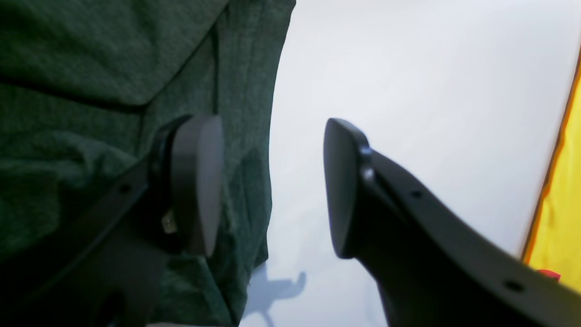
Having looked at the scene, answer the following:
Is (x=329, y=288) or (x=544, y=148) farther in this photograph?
(x=544, y=148)

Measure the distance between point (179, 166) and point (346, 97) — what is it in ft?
0.458

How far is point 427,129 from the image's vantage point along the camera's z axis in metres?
0.233

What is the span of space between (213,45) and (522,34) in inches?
9.40

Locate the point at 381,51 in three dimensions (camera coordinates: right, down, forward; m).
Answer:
(0.056, -0.070, 0.204)

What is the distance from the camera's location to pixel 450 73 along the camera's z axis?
232 mm

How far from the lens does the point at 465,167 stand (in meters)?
0.258

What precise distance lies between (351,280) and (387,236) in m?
0.164

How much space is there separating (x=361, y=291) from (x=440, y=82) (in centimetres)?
15.7

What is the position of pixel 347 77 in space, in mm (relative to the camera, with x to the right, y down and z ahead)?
(34, -52, 197)

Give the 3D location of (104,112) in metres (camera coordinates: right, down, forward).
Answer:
(-0.086, -0.024, 0.142)

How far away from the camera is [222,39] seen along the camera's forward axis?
162mm

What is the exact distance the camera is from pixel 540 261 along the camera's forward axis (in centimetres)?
31.8

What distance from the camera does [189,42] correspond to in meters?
0.154

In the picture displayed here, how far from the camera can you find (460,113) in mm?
244

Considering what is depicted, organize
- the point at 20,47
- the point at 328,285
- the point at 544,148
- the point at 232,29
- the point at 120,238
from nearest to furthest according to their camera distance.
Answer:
the point at 120,238, the point at 20,47, the point at 232,29, the point at 328,285, the point at 544,148

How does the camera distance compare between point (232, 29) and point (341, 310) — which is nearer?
point (232, 29)

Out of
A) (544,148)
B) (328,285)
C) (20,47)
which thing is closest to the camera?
(20,47)

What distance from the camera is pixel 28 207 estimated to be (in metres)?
0.120

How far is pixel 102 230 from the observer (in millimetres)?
64

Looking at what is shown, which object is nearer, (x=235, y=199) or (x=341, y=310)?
(x=235, y=199)

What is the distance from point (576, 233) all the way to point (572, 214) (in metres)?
0.029

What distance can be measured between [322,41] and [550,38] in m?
0.211
